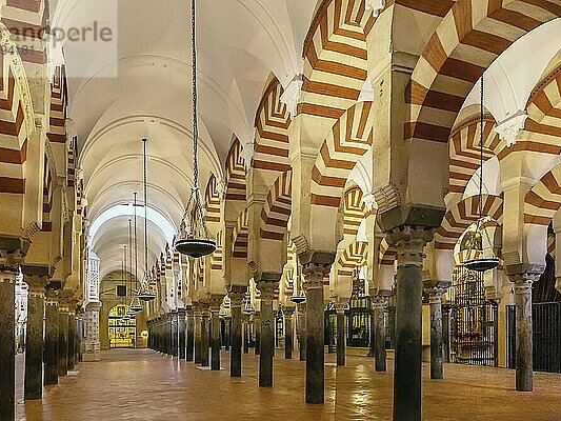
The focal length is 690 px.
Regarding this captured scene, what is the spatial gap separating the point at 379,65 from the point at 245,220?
6730mm

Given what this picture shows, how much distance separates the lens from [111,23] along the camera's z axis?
390 inches

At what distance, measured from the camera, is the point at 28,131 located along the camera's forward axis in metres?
6.73

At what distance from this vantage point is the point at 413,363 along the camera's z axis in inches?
201

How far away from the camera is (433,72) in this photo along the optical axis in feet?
17.5

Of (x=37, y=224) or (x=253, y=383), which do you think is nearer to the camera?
(x=37, y=224)

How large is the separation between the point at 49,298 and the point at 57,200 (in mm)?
1500

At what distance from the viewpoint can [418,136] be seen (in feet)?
17.6

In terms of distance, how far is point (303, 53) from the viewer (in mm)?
7866

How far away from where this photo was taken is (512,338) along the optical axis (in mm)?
13374

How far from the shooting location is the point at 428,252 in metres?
11.5

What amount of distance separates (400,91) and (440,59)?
15.5 inches

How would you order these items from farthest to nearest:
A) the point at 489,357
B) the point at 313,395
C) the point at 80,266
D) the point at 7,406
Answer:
the point at 489,357, the point at 80,266, the point at 313,395, the point at 7,406

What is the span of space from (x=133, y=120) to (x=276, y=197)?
18.2 feet

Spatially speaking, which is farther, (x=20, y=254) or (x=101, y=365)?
(x=101, y=365)

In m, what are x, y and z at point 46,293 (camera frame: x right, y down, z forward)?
(-3.31, 1.17, 9.71)

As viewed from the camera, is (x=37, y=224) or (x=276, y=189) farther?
(x=276, y=189)

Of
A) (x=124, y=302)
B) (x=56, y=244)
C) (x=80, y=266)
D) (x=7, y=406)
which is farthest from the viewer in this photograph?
(x=124, y=302)

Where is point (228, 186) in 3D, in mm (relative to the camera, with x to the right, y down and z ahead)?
(-937, -430, 12461)

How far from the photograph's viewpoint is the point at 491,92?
8.85m

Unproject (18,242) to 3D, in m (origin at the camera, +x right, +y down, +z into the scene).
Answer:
(-2.33, 0.28, 6.07)

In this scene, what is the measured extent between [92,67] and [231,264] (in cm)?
401

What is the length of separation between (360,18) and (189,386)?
18.4 ft
